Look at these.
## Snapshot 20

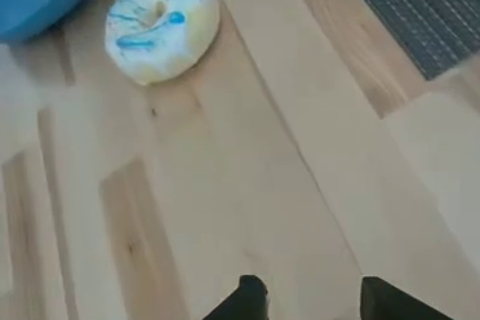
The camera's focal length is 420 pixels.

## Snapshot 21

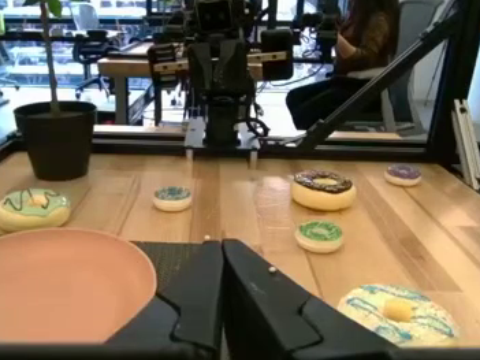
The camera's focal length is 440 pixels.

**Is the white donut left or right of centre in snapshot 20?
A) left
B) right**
A) left

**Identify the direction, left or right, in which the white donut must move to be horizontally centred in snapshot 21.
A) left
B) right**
A) left

